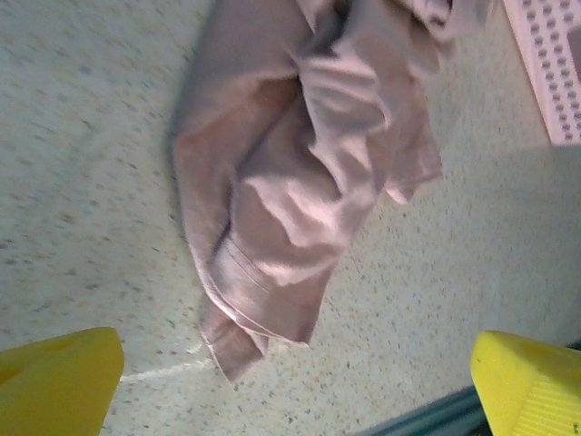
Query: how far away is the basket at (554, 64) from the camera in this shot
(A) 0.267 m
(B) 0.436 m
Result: B
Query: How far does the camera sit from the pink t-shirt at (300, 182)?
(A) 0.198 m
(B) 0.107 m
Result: A
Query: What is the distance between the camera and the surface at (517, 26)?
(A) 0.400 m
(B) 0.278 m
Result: A
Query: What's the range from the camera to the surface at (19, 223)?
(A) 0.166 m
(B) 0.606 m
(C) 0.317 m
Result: A
